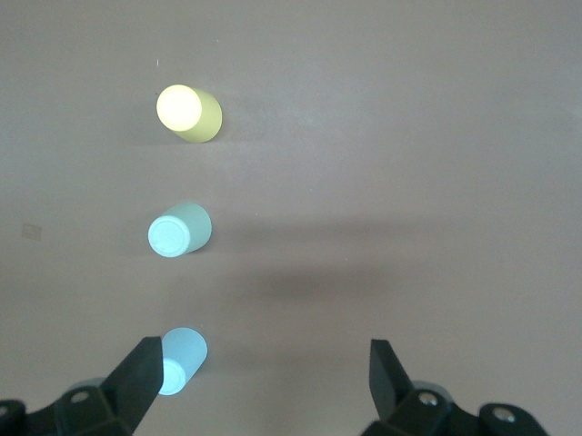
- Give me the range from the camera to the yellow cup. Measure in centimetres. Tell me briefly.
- Maybe 44 centimetres.
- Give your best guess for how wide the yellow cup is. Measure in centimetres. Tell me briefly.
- About 10 centimetres across.
